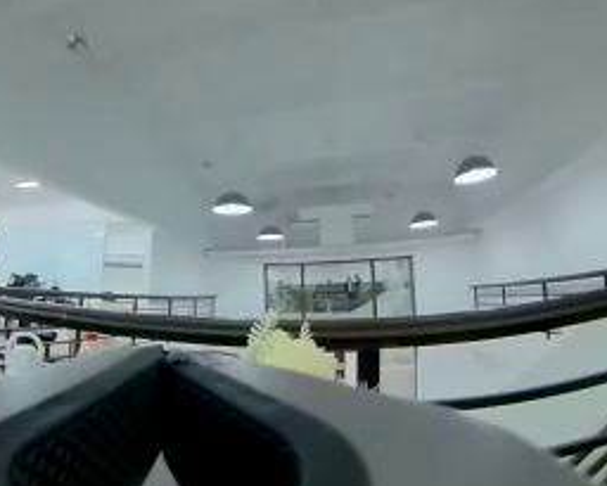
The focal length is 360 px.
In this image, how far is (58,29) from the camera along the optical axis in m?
2.47

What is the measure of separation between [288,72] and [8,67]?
3119 mm

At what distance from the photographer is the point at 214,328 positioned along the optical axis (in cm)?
103.1

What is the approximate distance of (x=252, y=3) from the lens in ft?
9.33

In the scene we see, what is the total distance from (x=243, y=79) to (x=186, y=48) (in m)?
0.89

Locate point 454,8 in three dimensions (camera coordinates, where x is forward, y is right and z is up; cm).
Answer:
(324.4, 167.6, 220.5)

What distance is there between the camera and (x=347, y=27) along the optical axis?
3377mm

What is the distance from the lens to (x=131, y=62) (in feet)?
10.71

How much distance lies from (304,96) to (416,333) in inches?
162.04

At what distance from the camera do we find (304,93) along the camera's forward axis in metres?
4.46

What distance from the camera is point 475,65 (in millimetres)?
4185

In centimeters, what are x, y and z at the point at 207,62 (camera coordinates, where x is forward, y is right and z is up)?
(353.9, -96.8, 199.3)

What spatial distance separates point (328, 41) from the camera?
354.8 cm

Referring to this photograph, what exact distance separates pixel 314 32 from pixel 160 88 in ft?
6.47

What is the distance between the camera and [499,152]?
5884 mm

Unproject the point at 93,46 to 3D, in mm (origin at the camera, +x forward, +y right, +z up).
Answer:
(2842, -2053, 2024)
